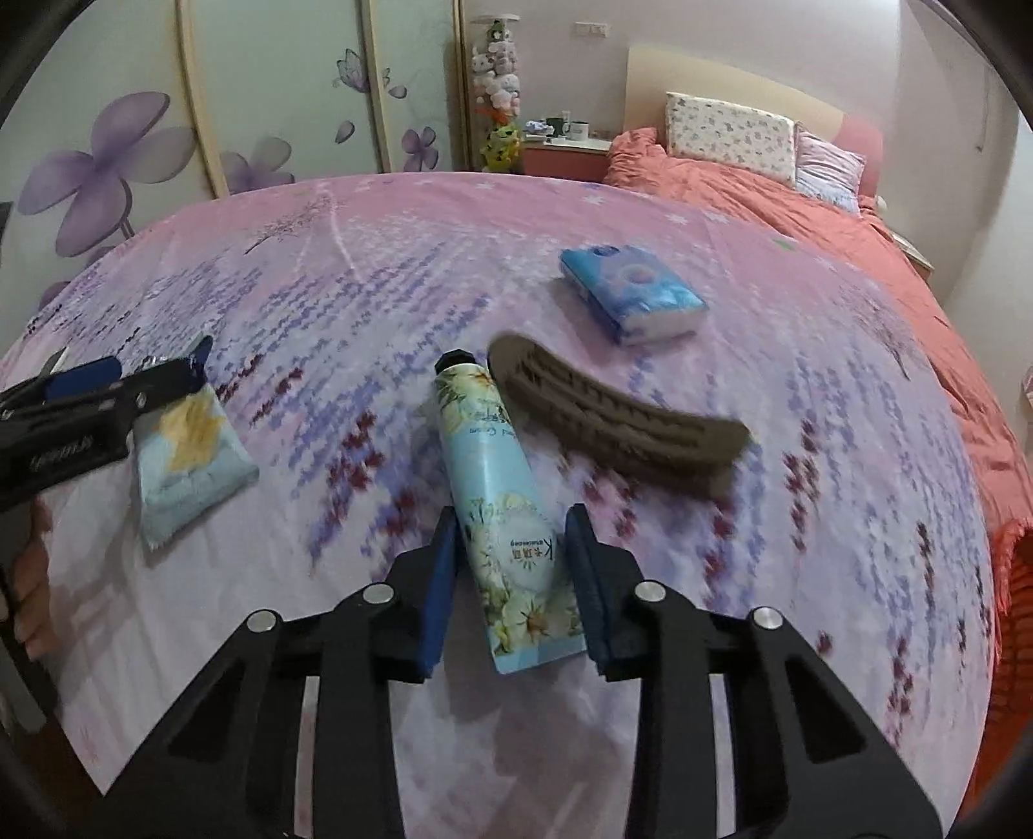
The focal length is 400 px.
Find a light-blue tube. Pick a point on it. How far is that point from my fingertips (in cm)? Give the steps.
Where the fingertips would meet: at (520, 529), depth ≈ 12.9 cm
Light-blue tube: at (518, 566), depth ≈ 9.9 cm
Ahead = object depth - fingertip depth = 9.9 - 12.9 = -3.0 cm
Right of the fingertips ≈ -0.1 cm
Down from the fingertips ≈ 0.2 cm
Distance = √(ahead² + right² + down²) = √((-3.0)² + (-0.1)² + 0.2²) = 3.0 cm
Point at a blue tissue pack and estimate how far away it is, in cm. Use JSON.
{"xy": [636, 298], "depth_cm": 18.3}
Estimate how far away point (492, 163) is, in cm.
180.4
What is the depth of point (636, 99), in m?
1.42
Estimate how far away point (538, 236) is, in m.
0.26
